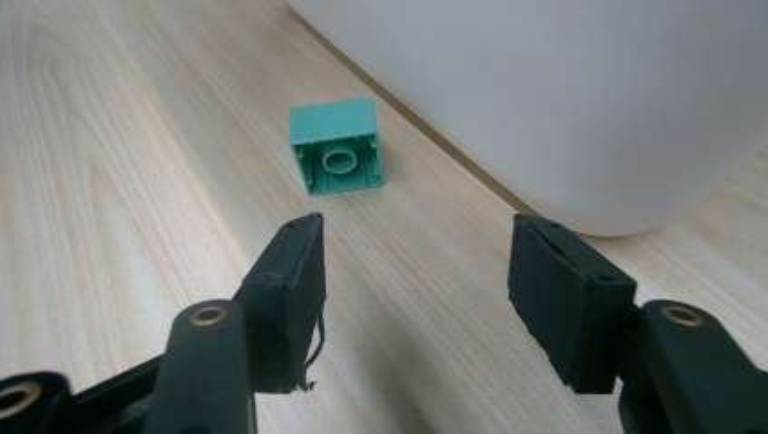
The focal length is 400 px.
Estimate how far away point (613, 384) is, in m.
0.073
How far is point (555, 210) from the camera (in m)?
0.134
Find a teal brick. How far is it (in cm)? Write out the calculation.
Position in the image: (336, 145)
Edge pixels: (329, 103), (341, 191)
Size in pixels = √((341 - 329)² + (191 - 103)²) = 89 px
Actual size ≈ 3.6 cm
Depth = focal length · actual size / size in pixels = 400 · 3.6 / 89 = 16.2 cm
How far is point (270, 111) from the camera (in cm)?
19.6
